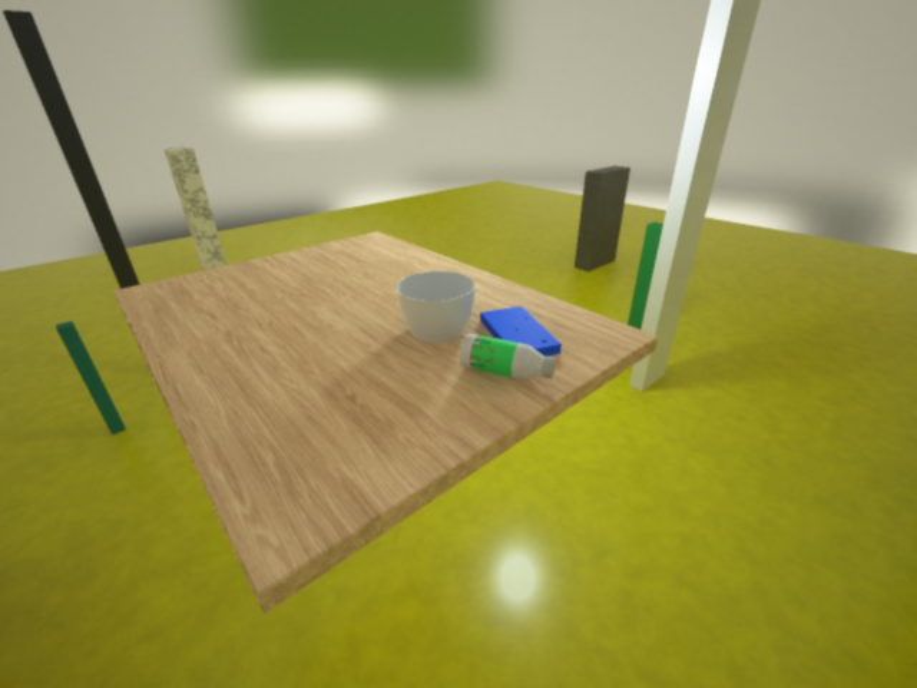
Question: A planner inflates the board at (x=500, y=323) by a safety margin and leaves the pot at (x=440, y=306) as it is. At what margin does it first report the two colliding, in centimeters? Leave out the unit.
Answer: 2.7

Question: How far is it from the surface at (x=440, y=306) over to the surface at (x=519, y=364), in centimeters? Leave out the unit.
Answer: 16.0

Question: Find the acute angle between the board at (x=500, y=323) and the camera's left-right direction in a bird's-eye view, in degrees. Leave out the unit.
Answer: 73

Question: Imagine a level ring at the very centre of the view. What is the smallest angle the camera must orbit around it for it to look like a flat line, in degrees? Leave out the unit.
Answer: 30

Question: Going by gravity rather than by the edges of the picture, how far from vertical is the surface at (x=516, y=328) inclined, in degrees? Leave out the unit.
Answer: 90

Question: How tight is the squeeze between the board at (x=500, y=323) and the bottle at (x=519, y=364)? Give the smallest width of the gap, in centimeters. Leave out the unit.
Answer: 0.8

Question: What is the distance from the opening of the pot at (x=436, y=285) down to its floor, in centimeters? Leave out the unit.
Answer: 8.3

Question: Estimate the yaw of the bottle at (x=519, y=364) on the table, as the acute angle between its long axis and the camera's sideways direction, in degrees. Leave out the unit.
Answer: 24

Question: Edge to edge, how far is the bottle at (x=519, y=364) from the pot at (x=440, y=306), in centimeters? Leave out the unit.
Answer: 4.9

